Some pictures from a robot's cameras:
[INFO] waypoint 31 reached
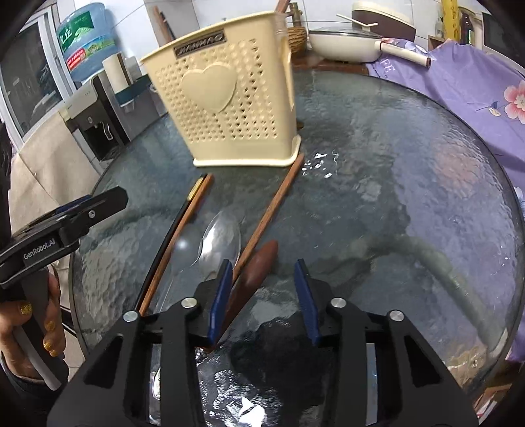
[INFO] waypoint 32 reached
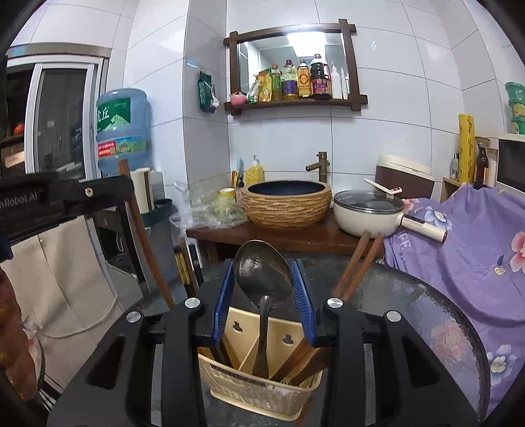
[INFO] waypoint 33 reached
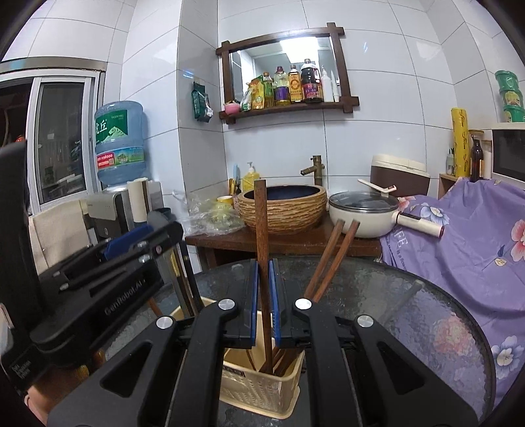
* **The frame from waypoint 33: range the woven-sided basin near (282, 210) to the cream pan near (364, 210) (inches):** 11.4
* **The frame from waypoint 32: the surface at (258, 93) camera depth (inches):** 36.5
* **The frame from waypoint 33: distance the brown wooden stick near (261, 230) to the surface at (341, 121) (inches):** 40.8
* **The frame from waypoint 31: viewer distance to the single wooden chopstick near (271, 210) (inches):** 6.7
